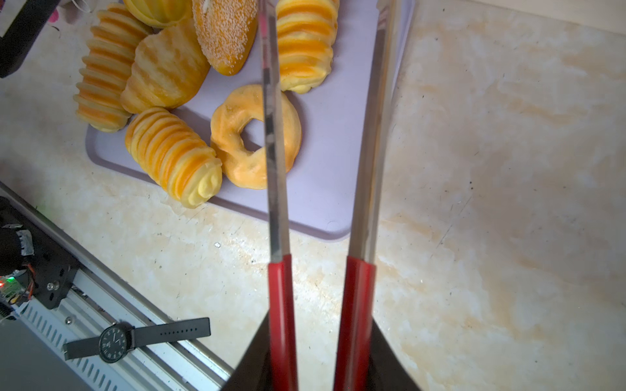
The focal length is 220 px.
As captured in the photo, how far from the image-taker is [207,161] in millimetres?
213

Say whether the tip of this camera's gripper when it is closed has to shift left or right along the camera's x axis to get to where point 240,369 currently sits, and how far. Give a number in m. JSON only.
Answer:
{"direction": "left", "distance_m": 0.021}

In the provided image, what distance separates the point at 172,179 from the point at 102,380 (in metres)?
0.29

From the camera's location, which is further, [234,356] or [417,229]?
[234,356]

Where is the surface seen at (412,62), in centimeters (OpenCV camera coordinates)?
(9.9, -12.6, 22.8)

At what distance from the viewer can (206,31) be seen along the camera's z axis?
225mm

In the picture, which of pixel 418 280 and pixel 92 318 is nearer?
pixel 418 280

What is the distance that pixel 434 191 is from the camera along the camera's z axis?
0.22 meters

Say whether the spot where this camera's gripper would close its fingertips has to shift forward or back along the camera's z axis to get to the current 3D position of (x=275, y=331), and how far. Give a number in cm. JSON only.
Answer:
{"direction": "back", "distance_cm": 3.5}

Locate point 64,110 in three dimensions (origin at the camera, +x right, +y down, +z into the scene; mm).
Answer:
(-375, -111, 324)

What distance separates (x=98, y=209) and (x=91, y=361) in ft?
0.61

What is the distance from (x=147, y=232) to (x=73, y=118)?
20.6 centimetres

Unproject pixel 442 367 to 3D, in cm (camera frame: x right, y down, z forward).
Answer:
(12.0, 15.9, 21.0)

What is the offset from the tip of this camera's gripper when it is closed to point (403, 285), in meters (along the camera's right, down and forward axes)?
(0.088, 0.039, 0.126)

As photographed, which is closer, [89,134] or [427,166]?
[427,166]

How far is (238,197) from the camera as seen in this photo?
25.8 centimetres

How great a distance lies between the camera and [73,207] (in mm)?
311

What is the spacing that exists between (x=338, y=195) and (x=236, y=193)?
0.12 metres

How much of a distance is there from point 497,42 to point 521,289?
0.22 meters

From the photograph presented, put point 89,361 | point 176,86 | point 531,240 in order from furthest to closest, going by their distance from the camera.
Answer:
point 89,361 > point 176,86 > point 531,240

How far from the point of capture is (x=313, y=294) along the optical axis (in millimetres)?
238

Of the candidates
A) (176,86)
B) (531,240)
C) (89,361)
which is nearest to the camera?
(531,240)

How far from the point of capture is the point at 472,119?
0.703 feet

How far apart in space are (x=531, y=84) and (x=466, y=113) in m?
0.06

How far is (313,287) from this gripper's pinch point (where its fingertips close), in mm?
152

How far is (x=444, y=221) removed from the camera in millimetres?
215

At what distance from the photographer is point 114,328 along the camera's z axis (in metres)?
0.28
